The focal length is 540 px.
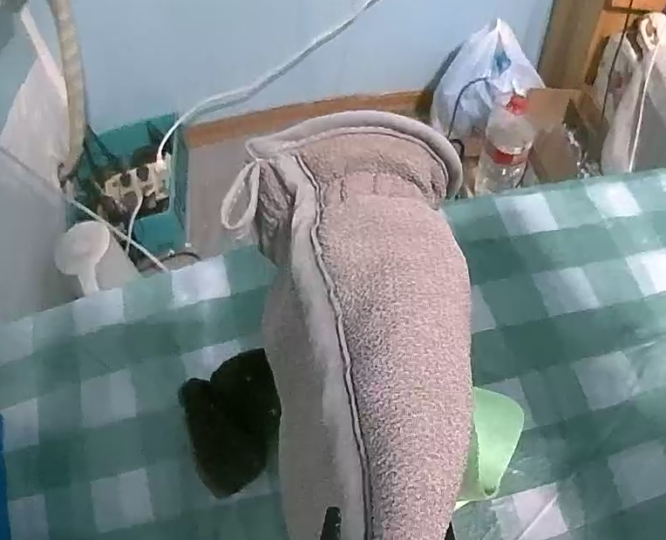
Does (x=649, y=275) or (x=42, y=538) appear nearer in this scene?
(x=42, y=538)

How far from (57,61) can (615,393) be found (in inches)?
50.63

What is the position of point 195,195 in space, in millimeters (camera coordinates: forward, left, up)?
(1291, 339, 193)

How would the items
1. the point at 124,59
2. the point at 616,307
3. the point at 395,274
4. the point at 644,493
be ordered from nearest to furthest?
the point at 395,274, the point at 644,493, the point at 616,307, the point at 124,59

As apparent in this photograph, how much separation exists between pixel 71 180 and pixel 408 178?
3.892ft

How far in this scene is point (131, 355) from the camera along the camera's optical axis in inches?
11.39

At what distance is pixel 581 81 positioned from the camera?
1098 millimetres

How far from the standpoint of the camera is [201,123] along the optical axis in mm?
1329

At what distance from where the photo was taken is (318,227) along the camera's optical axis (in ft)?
0.497

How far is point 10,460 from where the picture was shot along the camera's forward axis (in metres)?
0.261

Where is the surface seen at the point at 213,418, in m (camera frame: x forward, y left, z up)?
(0.226, 0.054, -0.064)

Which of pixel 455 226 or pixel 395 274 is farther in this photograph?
pixel 455 226

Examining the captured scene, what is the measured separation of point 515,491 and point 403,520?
175mm

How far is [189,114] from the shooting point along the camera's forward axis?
1294mm

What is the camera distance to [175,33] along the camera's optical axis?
1.096m

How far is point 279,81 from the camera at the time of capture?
1275mm

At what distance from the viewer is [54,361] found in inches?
11.49

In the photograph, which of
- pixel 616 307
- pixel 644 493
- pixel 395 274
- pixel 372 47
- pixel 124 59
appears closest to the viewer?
pixel 395 274

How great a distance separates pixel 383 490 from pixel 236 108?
1.335 m

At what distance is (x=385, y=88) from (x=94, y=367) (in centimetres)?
120.5

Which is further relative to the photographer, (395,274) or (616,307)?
(616,307)

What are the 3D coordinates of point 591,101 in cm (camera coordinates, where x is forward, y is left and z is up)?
(107.8, -56.8, 41.3)

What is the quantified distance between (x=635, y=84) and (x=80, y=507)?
3.549ft
